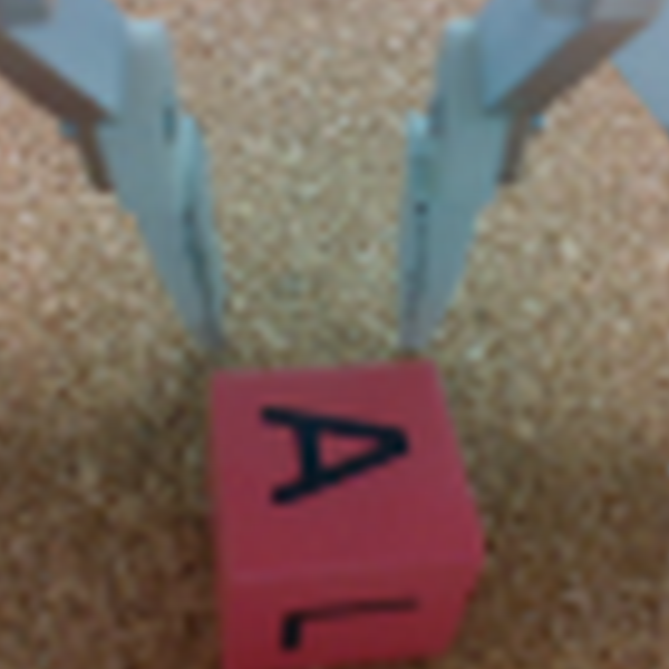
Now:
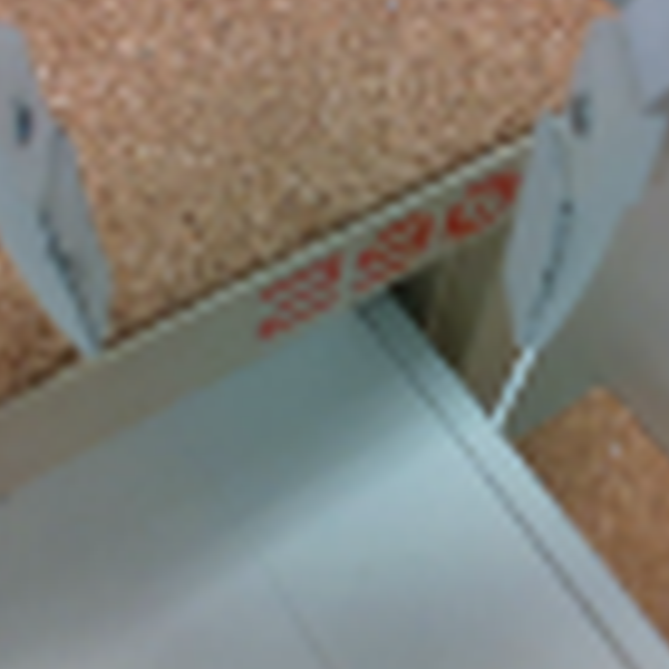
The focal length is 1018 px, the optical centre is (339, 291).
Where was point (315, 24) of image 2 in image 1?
[569, 476]
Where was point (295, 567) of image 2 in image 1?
out of view
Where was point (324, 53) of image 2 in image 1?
[576, 525]
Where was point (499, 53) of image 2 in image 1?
out of view
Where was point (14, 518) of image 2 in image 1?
out of view
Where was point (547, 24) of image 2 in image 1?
out of view
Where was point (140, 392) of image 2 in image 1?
out of view
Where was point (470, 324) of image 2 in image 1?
out of view
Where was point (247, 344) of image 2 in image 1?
out of view
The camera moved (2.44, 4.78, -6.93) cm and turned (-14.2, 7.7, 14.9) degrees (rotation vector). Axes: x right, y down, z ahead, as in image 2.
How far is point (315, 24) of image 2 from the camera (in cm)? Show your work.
In image 1: (569, 476)
Lens distortion: small
Corrected for the turn = (569, 476) rotated by (14.2, -7.7, -14.9) degrees = (434, 177)
Shift in y = 177 - 24 = 153 px
Pixels from centre = 177 - 291 = -114 px
Depth = (focal length · move down - pixels from centre · move ahead) / shift = (1018 · 4.78 - (-114) · (-6.93)) / 153 = (4866.04 - 790.02) / 153 = 4076.02 / 153 = 26.6 cm
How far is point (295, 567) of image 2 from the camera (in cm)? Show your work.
In image 1: out of view, so can't triangulate
Depth by eye ≈ 30.4 cm
